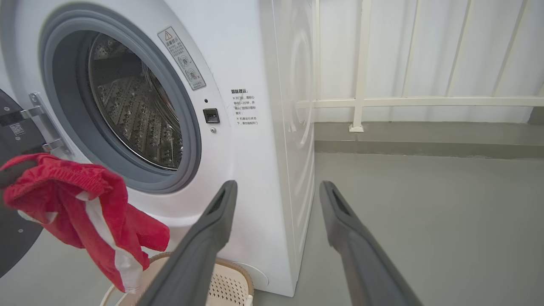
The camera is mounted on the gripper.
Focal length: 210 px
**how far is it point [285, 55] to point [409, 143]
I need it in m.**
0.971 metres

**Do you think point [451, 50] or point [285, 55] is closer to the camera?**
point [285, 55]

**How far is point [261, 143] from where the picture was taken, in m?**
0.291 metres

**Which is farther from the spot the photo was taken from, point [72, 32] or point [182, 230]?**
point [182, 230]

